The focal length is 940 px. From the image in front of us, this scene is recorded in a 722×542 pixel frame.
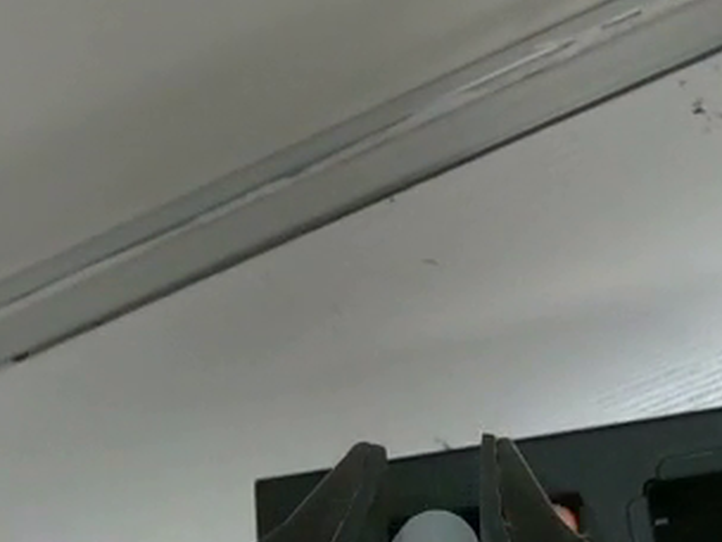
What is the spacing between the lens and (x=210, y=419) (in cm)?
40.5

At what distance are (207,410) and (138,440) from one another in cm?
3.3

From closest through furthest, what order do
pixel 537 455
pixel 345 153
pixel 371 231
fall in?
pixel 537 455
pixel 371 231
pixel 345 153

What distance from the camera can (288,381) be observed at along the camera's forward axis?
0.40 m

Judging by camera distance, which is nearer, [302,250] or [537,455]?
[537,455]

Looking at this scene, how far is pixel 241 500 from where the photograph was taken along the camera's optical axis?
1.274 ft

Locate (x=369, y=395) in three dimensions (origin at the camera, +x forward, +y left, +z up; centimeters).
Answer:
(38.7, -0.4, -5.2)

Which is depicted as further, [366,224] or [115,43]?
[366,224]

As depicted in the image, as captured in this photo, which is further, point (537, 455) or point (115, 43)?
point (115, 43)

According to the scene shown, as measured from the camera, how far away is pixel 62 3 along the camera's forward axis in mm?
325

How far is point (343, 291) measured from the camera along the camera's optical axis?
408mm

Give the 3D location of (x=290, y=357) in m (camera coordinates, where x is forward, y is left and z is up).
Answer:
(0.404, 0.029, -0.037)

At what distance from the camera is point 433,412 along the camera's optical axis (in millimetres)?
377

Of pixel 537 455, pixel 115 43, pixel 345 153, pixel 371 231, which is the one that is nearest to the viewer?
pixel 537 455

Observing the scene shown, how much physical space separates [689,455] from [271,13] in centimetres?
23.1

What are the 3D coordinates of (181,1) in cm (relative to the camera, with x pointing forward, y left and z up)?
(34.3, 6.1, 9.3)

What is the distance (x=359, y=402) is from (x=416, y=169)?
109mm

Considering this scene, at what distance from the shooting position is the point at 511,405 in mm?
368

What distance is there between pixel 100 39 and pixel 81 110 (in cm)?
4.2

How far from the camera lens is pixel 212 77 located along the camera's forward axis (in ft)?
1.28

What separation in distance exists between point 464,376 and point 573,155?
0.11 meters

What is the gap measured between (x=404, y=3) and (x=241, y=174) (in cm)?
11.8

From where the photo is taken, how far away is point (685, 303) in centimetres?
36.2
